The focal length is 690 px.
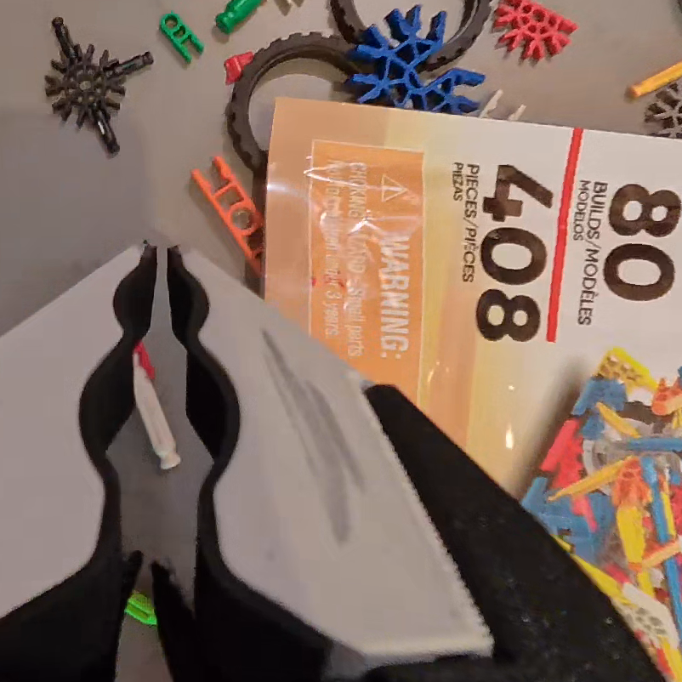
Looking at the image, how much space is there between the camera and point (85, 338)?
9.8cm

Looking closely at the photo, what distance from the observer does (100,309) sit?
0.343 feet

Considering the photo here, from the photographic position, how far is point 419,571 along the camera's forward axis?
7.6 centimetres

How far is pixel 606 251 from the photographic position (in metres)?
0.21

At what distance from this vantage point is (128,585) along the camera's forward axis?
181 mm

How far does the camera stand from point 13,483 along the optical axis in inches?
2.88

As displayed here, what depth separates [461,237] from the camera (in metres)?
0.20
